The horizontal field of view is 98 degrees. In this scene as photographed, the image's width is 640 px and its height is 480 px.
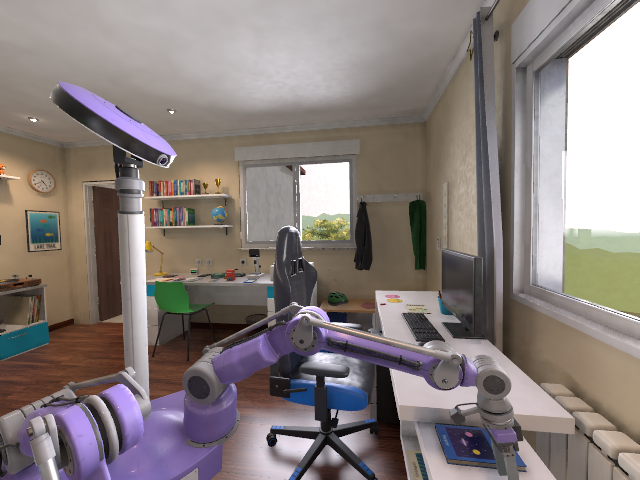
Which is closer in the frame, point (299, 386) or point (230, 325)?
point (299, 386)

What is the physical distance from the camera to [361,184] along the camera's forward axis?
10.962 feet

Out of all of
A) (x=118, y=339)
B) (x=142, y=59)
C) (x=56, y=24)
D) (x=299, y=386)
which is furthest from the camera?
(x=118, y=339)

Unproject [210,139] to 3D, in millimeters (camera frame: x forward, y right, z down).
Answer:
(3605, -1419, -1302)

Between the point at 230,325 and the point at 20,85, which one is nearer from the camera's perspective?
the point at 20,85

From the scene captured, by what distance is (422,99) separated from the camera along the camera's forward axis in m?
2.768

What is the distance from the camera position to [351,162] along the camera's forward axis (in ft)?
11.008

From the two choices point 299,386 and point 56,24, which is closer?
point 299,386

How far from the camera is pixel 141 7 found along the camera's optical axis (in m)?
1.566

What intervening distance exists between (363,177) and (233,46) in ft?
6.226

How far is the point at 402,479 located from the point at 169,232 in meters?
3.630

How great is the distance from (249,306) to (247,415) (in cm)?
174.0

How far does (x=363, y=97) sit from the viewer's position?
106.36 inches

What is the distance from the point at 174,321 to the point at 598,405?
12.256 ft

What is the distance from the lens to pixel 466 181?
199.1cm

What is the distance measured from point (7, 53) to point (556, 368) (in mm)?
3691

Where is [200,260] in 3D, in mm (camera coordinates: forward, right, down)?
(3693, -1586, 272)

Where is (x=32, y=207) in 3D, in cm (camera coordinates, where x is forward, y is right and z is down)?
(355.2, -367.0, -41.5)

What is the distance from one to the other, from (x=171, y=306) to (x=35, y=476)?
252.6cm

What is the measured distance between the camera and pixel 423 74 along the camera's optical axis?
231.2cm

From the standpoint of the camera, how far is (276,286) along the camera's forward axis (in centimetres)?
144.4

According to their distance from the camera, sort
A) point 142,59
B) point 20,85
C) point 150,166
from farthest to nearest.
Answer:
point 150,166
point 20,85
point 142,59

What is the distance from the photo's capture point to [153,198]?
354.6cm
